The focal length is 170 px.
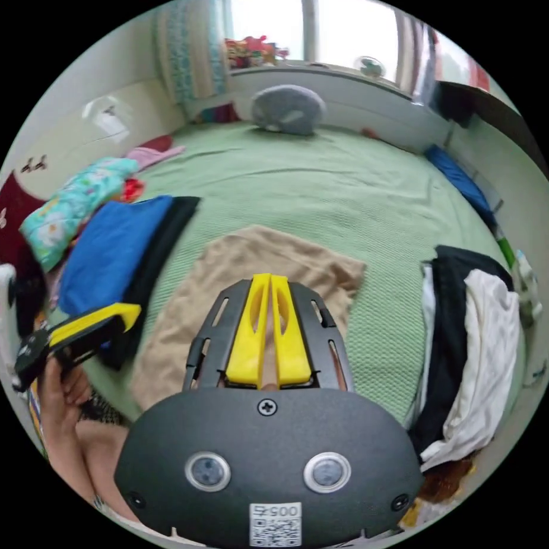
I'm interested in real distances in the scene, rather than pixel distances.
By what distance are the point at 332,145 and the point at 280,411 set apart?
39.88 inches

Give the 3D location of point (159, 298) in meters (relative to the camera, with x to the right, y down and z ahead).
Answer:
(-0.221, 0.045, 0.273)

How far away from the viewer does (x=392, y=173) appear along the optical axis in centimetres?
53.1

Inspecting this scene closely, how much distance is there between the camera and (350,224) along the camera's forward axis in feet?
1.152

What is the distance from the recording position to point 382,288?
0.264 m

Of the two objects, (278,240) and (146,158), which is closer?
(278,240)

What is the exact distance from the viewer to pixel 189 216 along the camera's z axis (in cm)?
35.5

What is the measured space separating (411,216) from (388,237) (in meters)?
0.160

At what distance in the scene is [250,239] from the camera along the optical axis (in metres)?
0.329

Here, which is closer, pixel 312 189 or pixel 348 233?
pixel 348 233

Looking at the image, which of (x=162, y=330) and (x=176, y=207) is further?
(x=176, y=207)

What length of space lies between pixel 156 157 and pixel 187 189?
1.975 feet

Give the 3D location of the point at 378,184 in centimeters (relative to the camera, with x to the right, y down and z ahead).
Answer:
(35.9, -31.3, 46.3)

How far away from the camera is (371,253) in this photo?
0.307 m

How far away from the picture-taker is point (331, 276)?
27.7 centimetres

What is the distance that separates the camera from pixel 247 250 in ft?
1.039

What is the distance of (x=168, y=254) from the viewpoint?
0.312 meters

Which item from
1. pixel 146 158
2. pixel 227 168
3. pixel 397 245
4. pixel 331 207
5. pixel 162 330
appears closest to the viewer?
pixel 162 330

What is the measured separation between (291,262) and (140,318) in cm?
30.6

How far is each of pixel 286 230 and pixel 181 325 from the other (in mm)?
273

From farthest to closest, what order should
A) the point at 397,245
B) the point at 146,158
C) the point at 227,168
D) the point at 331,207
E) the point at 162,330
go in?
the point at 146,158 > the point at 227,168 > the point at 331,207 > the point at 397,245 > the point at 162,330

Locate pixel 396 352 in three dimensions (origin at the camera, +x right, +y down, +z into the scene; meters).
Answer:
(0.198, 0.123, 0.205)

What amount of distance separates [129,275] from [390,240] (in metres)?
0.544
